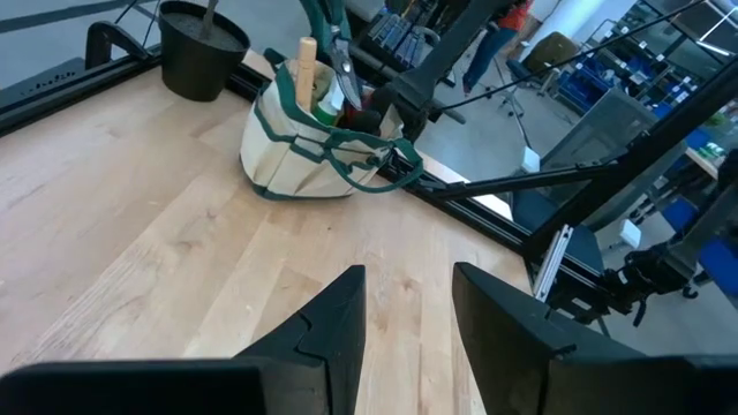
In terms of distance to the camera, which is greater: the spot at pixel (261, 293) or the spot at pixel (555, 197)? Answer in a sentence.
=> Of the two, the spot at pixel (261, 293) and the spot at pixel (555, 197), the farther is the spot at pixel (555, 197).
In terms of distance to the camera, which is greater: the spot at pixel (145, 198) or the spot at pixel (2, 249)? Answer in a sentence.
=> Of the two, the spot at pixel (145, 198) and the spot at pixel (2, 249), the farther is the spot at pixel (145, 198).
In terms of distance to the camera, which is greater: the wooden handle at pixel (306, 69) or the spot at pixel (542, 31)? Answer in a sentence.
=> Of the two, the wooden handle at pixel (306, 69) and the spot at pixel (542, 31), the farther is the spot at pixel (542, 31).
